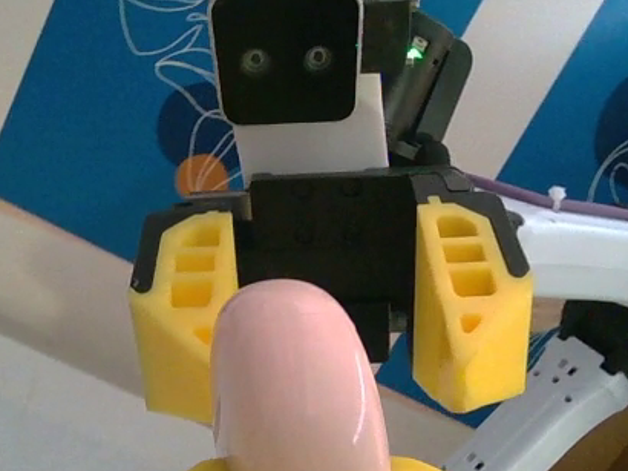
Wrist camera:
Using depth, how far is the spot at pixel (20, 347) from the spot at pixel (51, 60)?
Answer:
32.7cm.
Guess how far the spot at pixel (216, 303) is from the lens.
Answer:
14.6cm.
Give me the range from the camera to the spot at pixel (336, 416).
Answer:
7.2cm.
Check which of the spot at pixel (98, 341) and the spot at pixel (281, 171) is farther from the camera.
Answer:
The spot at pixel (98, 341).
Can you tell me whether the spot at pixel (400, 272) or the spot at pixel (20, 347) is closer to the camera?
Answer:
The spot at pixel (400, 272).
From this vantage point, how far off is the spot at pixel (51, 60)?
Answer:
68.5cm.
